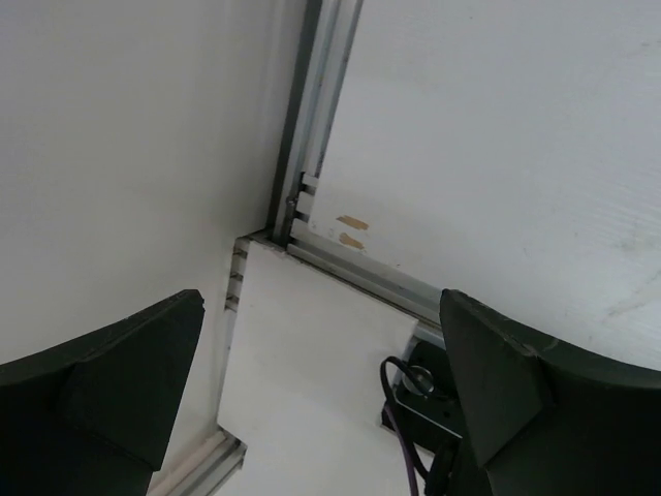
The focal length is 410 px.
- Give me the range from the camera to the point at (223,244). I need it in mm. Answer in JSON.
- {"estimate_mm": 432}
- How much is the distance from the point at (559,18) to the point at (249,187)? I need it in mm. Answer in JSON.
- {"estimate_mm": 306}
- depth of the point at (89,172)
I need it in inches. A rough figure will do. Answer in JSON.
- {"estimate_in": 11}
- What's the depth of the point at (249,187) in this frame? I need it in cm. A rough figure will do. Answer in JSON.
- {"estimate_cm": 43}
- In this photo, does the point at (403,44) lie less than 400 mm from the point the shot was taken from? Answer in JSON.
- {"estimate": true}
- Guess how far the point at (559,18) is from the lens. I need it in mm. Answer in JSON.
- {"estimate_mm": 265}
